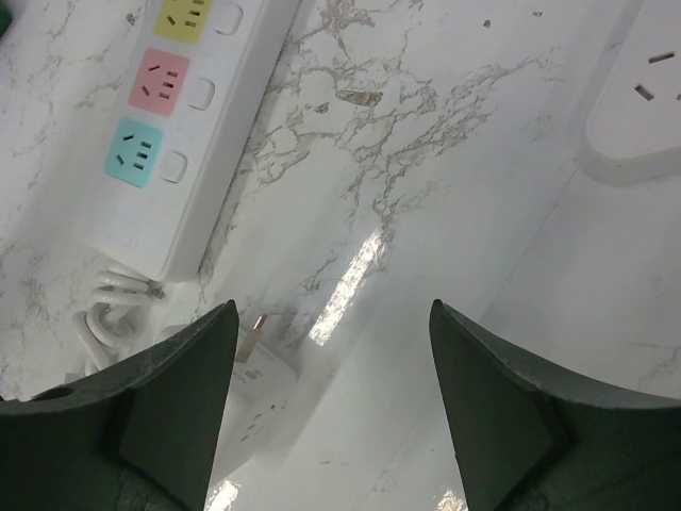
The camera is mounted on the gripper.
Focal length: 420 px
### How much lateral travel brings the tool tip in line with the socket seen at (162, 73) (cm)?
9.6cm to the left or so.

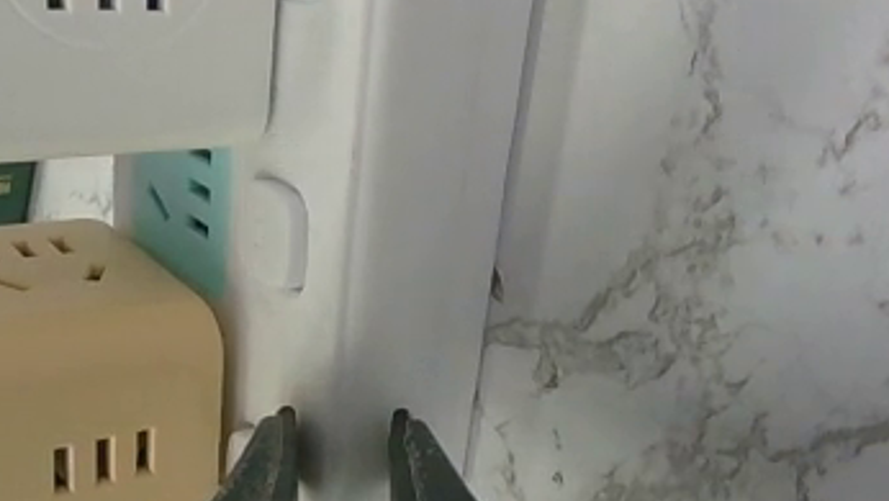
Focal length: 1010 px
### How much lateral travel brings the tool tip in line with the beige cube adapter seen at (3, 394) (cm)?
4.8cm to the left or so.

